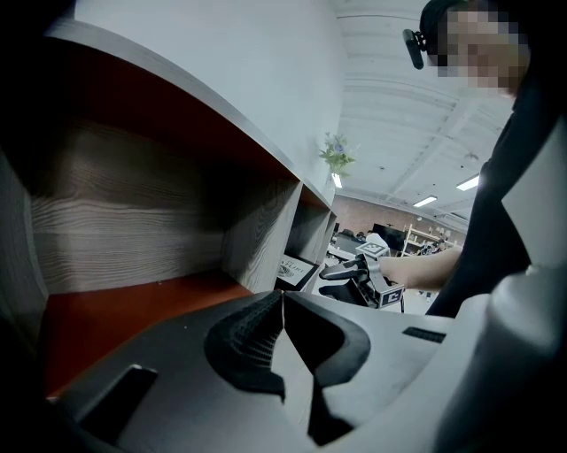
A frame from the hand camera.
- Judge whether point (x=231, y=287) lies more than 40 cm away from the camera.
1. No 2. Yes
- 1. No
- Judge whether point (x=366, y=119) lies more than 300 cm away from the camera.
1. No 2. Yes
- 1. No
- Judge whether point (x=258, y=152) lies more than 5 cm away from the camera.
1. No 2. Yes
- 2. Yes
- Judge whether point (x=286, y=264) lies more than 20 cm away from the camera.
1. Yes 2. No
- 1. Yes
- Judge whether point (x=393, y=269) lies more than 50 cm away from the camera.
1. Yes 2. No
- 2. No
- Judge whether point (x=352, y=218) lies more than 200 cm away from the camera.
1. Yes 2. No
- 1. Yes
